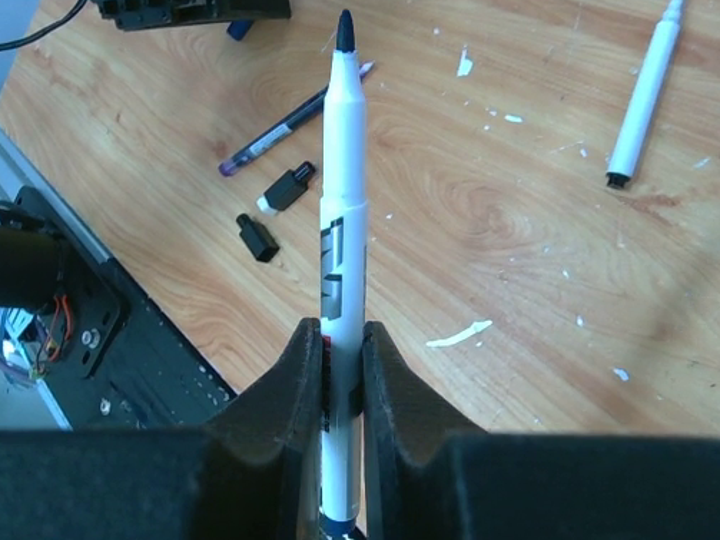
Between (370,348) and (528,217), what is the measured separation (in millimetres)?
160

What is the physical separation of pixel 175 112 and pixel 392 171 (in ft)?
0.65

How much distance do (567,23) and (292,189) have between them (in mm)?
165

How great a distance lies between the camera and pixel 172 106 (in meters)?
0.41

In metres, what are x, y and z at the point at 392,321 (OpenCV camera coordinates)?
(0.017, 0.026, 0.287)

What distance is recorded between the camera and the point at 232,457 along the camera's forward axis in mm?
35

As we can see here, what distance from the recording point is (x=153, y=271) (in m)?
0.39

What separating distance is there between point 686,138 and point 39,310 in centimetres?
44.8

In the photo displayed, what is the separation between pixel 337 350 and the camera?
0.12 metres

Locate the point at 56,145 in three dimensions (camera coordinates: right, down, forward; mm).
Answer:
(-273, -112, 490)

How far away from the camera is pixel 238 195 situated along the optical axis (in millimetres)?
358

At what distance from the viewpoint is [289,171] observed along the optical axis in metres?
0.32

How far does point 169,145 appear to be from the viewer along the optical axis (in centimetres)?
40.3

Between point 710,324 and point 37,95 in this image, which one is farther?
point 37,95

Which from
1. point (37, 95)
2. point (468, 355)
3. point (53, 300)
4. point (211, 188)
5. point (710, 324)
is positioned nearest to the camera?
point (710, 324)

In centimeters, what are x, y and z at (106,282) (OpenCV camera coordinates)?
(-18.8, 1.0, 40.9)

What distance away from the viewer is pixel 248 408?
87mm

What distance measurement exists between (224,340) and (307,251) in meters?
0.08

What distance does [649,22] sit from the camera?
0.786 ft

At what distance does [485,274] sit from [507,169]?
0.167ft

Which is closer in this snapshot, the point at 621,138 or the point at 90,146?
the point at 621,138

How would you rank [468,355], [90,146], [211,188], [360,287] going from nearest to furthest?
[360,287]
[468,355]
[211,188]
[90,146]

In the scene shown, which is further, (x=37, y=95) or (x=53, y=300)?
(x=37, y=95)
